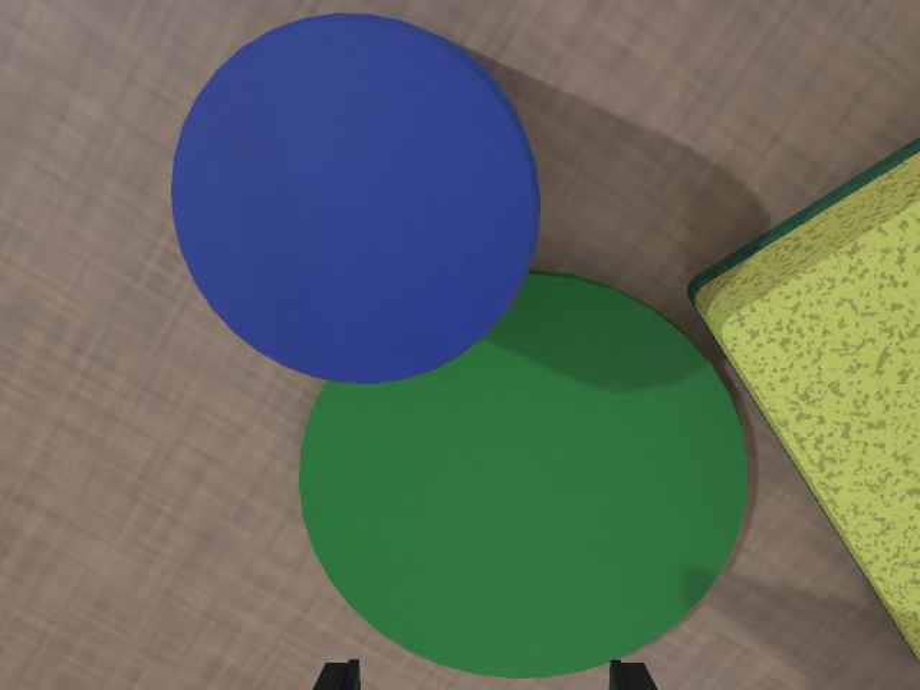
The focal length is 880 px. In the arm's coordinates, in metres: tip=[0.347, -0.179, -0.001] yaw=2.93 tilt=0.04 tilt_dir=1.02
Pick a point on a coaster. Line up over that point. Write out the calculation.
Coaster: at (531, 488)
Where the gripper would land: (486, 449)
Gap right in the image ≈ 0.009 m
Gap up in the image ≈ -0.008 m
Image right, in the arm's axes = (cos(yaw), sin(yaw)) = (cos(2.93), sin(2.93)) = (-0.978, 0.210)
Image up, in the arm's axes = (-sin(yaw), cos(yaw)) = (-0.210, -0.978)
Move = gap right × image right + gap up × image up = 0.009 × (-0.978, 0.210) + (-0.008) × (-0.210, -0.978) = (-0.007, 0.010) m
New position = tip + move = (0.347, -0.179) + (-0.007, 0.010) = (0.340, -0.169) m
Distance to move = √((-0.007)² + 0.010²) = 0.012 m
Lined up before moving (within 0.02 m)? 0.012 < 0.02, so yes
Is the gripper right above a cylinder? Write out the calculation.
Cylinder: at (355, 197)
Where the gripper would land: (486, 449)
Gap right in the image ≈ -0.016 m
Gap up in the image ≈ 0.059 m
Image right, in the arm's axes = (cos(yaw), sin(yaw)) = (cos(2.93), sin(2.93)) = (-0.978, 0.210)
Image up, in the arm's axes = (-sin(yaw), cos(yaw)) = (-0.210, -0.978)
Move = gap right × image right + gap up × image up = -0.016 × (-0.978, 0.210) + 0.059 × (-0.210, -0.978) = (0.003, -0.061) m
New position = tip + move = (0.347, -0.179) + (0.003, -0.061) = (0.350, -0.240) m
Distance to move = √(0.003² + (-0.061)²) = 0.061 m
Lined up (within 0.02 m)? 0.061 ≥ 0.02, so no
